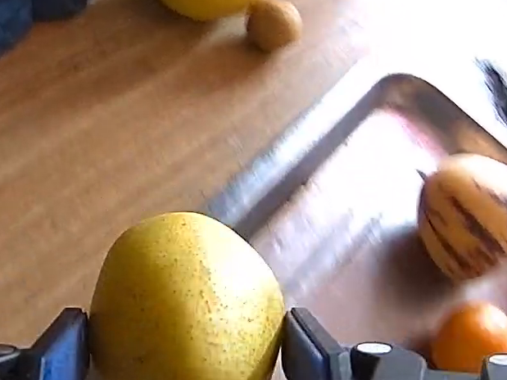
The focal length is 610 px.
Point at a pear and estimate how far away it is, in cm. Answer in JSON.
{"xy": [186, 329], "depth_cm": 12.3}
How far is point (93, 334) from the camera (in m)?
0.135
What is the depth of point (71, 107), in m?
0.252
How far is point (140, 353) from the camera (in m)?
0.124
